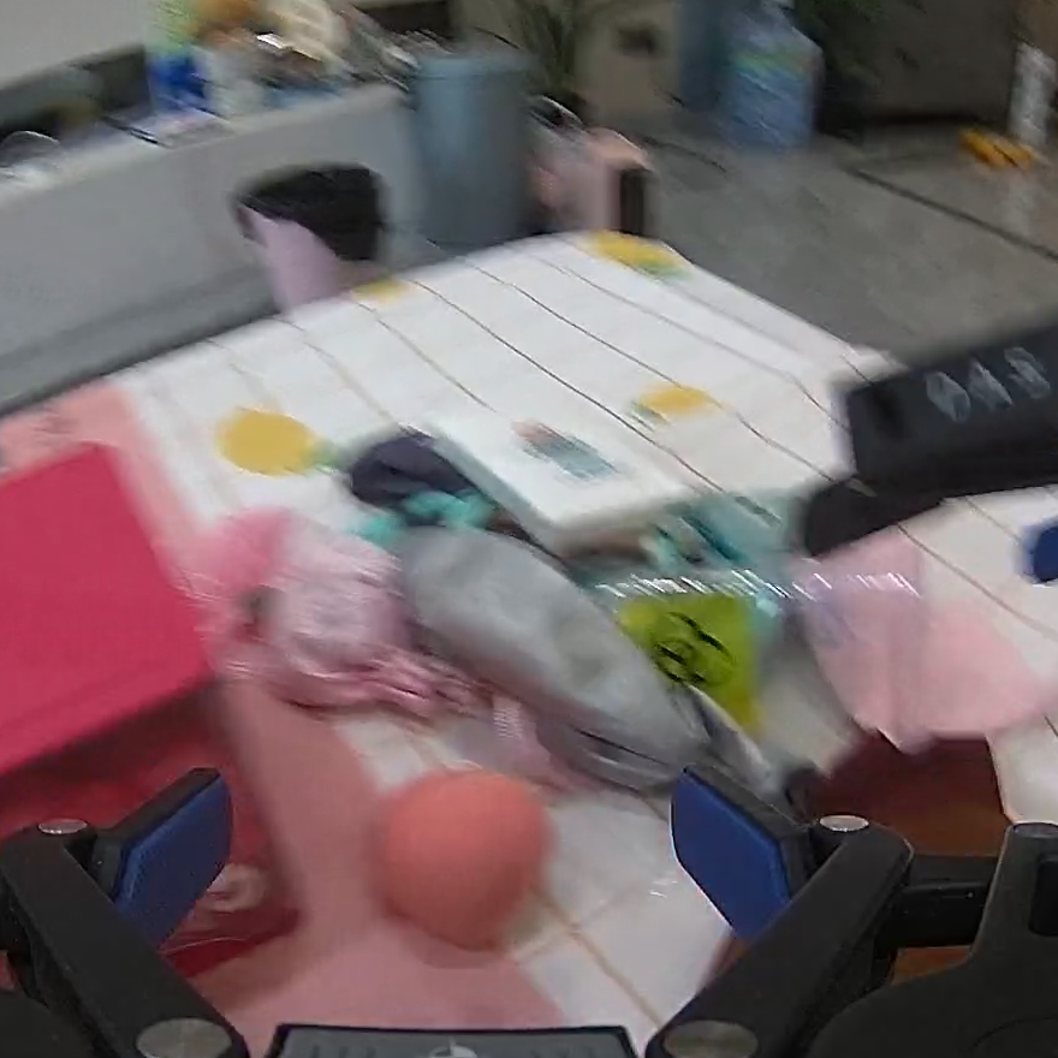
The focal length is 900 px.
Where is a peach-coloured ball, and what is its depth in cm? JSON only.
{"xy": [465, 873], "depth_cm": 23.5}
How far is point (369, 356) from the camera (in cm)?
50.9
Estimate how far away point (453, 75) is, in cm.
146.1
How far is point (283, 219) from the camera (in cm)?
132.4
